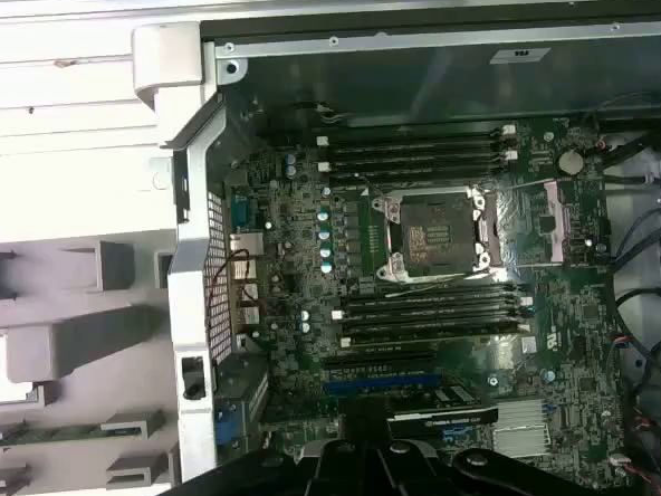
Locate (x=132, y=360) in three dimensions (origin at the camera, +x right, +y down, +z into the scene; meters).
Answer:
(-0.164, 0.093, 0.365)

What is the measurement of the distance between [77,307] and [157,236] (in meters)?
0.088

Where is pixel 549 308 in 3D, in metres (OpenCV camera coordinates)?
(0.180, 0.050, 0.357)

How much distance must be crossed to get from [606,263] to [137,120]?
16.22 inches

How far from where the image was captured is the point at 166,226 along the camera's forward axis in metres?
0.374

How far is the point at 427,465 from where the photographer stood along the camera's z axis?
10.4 centimetres

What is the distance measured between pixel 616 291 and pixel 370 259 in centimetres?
21.6

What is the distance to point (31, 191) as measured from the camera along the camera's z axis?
0.377m

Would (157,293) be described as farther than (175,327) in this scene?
Yes

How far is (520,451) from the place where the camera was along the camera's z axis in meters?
0.346

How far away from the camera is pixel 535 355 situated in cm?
35.5

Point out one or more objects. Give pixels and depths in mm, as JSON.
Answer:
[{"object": "motherboard", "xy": [316, 312], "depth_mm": 356}]

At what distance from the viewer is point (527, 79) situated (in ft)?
0.930

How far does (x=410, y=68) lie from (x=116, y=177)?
266mm

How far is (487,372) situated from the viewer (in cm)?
35.5

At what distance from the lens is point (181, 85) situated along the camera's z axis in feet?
0.694

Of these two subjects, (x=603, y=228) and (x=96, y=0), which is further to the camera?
(x=96, y=0)

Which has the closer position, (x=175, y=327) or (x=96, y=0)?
(x=175, y=327)
